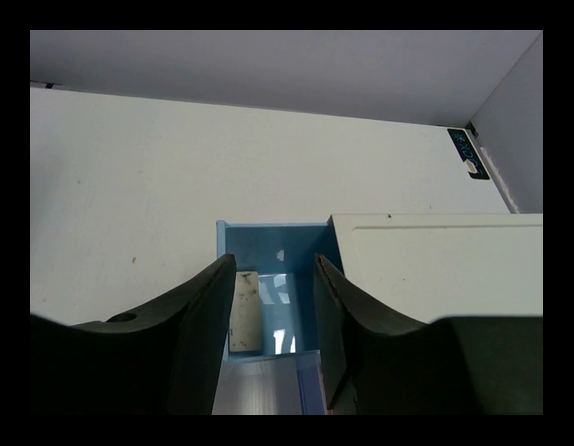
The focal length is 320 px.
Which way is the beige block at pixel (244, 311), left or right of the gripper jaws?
left
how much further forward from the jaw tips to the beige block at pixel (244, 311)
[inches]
about 0.3in
